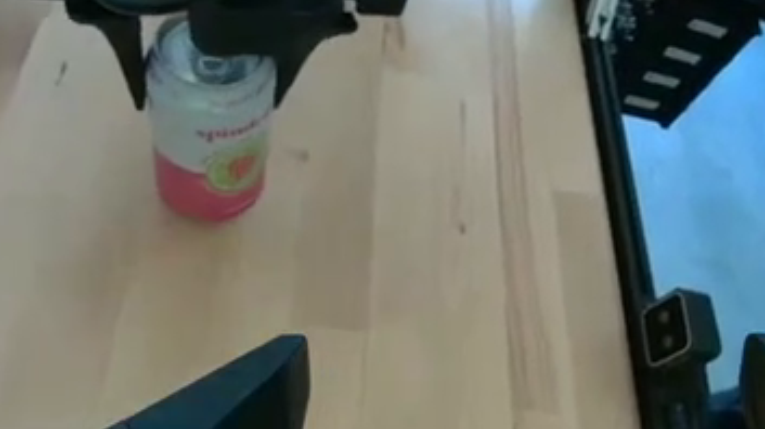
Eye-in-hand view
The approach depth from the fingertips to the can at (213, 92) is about 26 centimetres.
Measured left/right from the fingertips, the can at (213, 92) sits 13 centimetres left.
